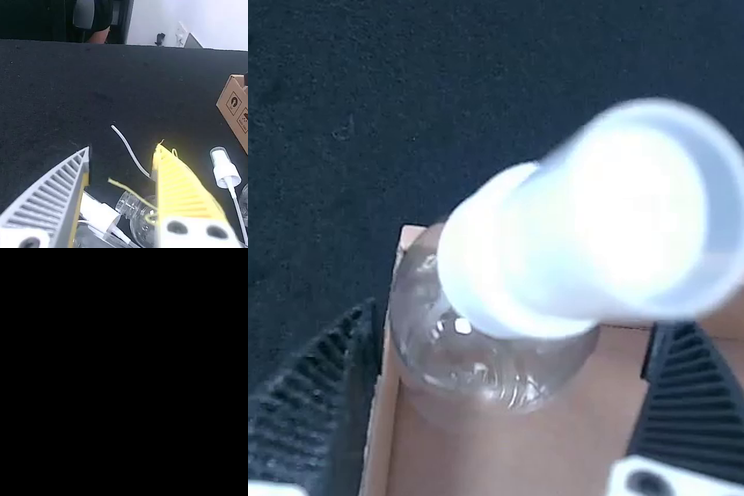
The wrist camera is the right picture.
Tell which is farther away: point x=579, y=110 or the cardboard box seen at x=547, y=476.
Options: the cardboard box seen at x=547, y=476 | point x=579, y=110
point x=579, y=110
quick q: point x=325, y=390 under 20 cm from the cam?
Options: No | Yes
Yes
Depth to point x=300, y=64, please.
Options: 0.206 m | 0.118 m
0.206 m
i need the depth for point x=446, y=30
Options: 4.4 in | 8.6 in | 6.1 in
8.6 in
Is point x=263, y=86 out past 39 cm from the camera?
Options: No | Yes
No
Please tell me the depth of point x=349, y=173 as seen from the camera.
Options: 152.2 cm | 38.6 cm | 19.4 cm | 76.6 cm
19.4 cm
